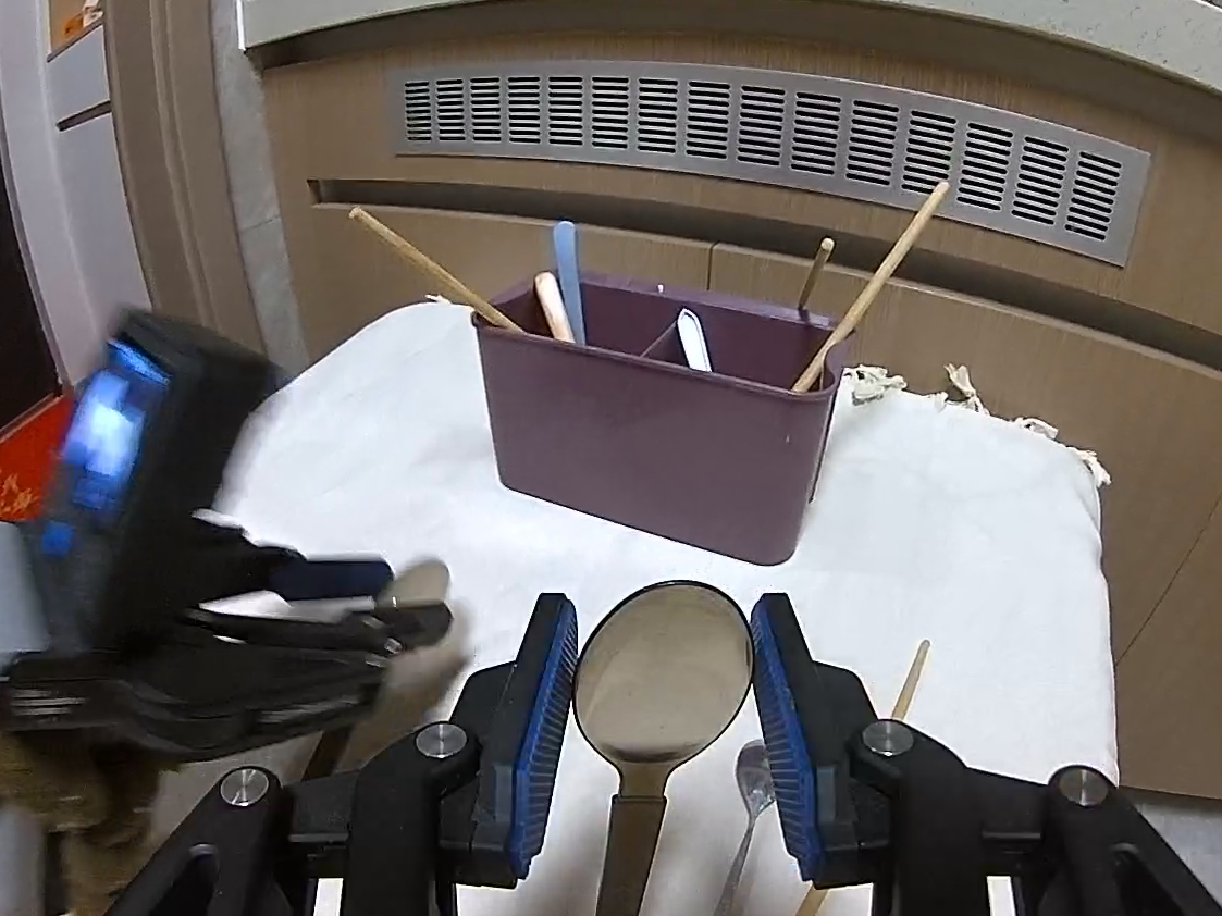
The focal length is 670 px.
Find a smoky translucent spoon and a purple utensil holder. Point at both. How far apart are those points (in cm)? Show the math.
Smoky translucent spoon: at (663, 677), depth ≈ 11.8 cm
Purple utensil holder: at (675, 450), depth ≈ 32.1 cm
Difference across the image ≈ 3.8 cm
Depth difference = 32.1 - 11.8 = 20.3 cm
Total distance = √(difference across the image² + depth difference²) = √(3.8² + 20.3²) = 20.7 cm
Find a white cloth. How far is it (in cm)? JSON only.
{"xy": [952, 530], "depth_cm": 36.1}
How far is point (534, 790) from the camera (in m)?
0.080
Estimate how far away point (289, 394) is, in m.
0.465
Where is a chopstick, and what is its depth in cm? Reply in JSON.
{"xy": [886, 269], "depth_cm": 32.6}
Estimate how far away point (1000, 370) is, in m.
0.429
